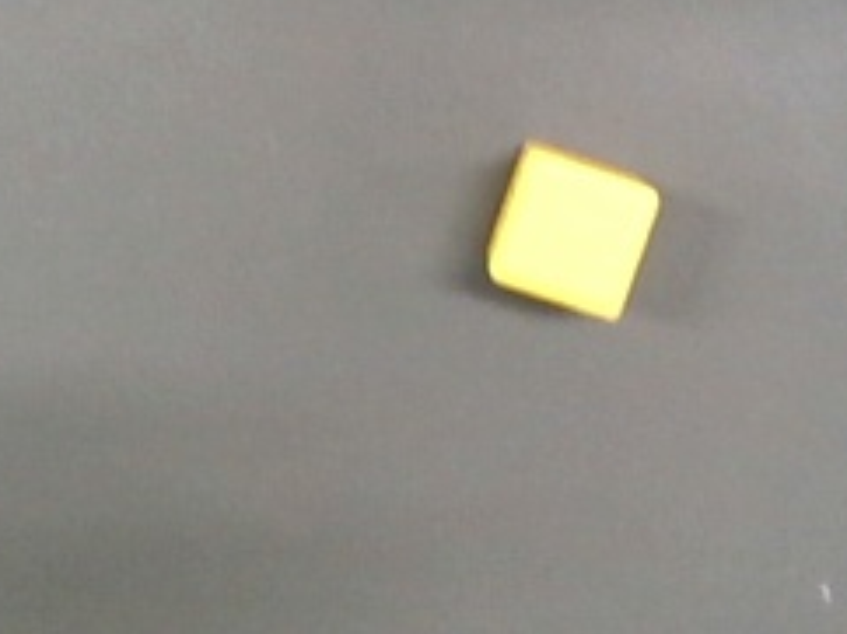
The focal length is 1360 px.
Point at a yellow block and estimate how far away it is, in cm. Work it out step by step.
Pixel: (572, 229)
Edges: (501, 208), (643, 256)
Size in the image = sqrt((643 - 501)^2 + (256 - 208)^2) = 150 px
Physical size ≈ 5.5 cm
Depth = focal length * physical size / size in the image = 1360 * 5.5 / 150 = 49.9 cm
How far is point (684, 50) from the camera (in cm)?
53.6
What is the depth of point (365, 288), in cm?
54.8
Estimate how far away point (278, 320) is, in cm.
55.0
